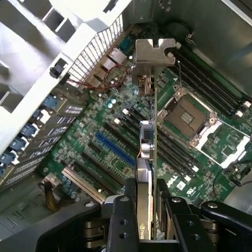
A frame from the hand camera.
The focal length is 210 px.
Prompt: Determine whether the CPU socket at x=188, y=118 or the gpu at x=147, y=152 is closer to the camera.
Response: The gpu is closer to the camera.

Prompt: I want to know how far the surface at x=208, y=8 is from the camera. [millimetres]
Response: About 236 mm.

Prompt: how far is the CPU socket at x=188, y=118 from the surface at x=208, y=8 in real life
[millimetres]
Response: approx 165 mm

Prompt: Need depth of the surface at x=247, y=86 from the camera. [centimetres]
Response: It's roughly 31.6 cm from the lens.

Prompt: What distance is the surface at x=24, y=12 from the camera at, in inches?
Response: It's about 14.3 in away.

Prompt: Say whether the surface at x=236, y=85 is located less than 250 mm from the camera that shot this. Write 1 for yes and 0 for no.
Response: 0

